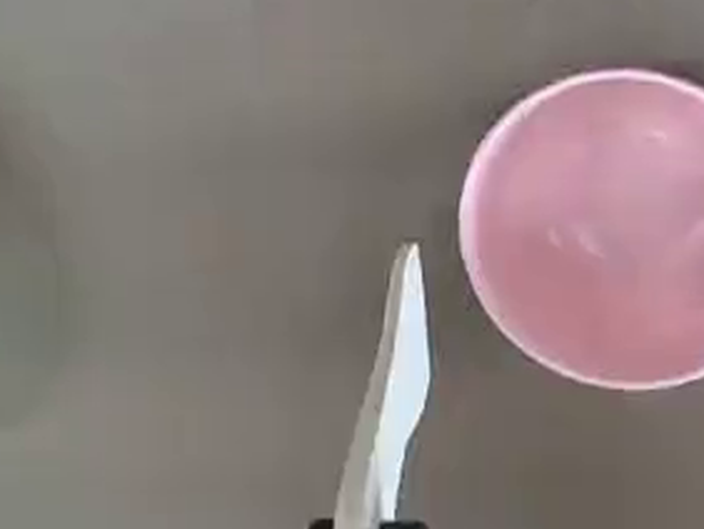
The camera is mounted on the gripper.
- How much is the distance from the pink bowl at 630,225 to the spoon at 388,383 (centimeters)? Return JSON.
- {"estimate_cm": 23.4}
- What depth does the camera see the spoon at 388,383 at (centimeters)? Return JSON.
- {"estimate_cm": 17.5}
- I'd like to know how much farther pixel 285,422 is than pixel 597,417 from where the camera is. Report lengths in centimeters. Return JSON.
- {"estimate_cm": 7.0}
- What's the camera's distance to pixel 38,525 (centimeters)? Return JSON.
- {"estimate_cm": 59.9}
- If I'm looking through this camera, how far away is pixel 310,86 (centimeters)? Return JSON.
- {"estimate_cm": 43.3}
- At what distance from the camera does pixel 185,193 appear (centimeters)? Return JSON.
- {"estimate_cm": 47.8}
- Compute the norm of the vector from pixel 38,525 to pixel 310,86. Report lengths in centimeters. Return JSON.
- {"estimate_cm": 33.4}
